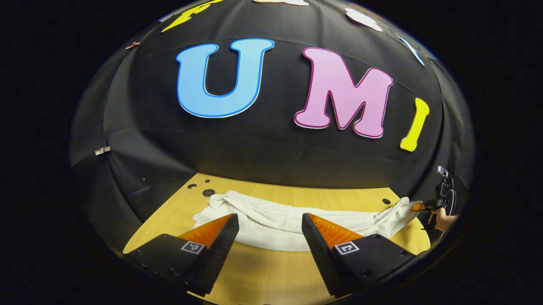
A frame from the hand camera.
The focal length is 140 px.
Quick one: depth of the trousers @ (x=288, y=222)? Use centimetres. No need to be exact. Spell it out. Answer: forty centimetres
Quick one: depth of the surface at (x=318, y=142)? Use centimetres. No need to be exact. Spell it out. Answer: forty-four centimetres
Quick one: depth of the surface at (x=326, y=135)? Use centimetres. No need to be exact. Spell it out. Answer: forty-two centimetres
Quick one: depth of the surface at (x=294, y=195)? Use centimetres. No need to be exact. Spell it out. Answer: fifty-five centimetres
